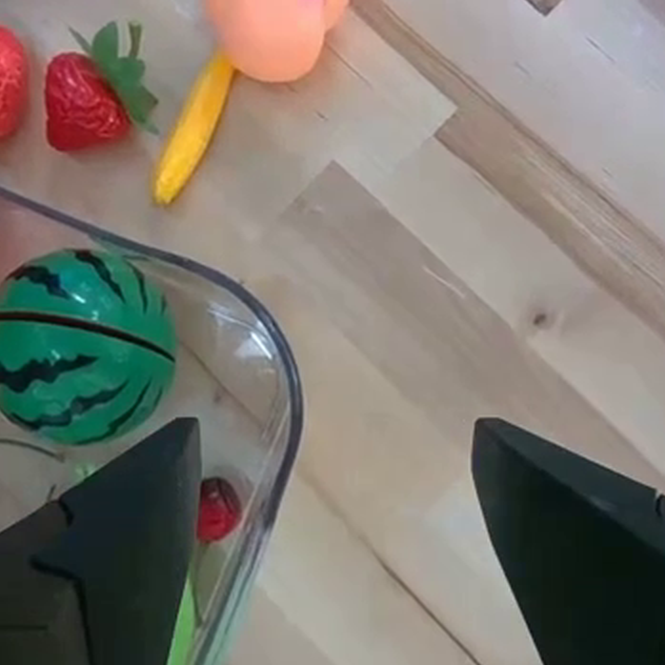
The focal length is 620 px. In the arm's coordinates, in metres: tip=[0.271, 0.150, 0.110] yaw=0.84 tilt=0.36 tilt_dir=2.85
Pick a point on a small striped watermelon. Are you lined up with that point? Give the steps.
Small striped watermelon: at (79, 324)
Spot straight below the gripper: (377, 378)
Offset right in the picture ≈ -0.085 m
Offset up in the picture ≈ 0.019 m
Picture right, in the arm's axes = (cos(yaw), sin(yaw)) = (cos(0.84), sin(0.84)) = (0.667, 0.745)
Picture up, in the arm's axes = (-sin(yaw), cos(yaw)) = (-0.745, 0.667)
Move = offset right · picture right + offset up · picture up = -0.085 · (0.667, 0.745) + 0.019 · (-0.745, 0.667) = (-0.071, -0.051) m
New position = tip + move = (0.271, 0.150) + (-0.071, -0.051) = (0.200, 0.099) m
Length of the move = √((-0.071)² + (-0.051)²) = 0.087 m
Lined up (within 0.02 m)? 0.087 ≥ 0.02, so no
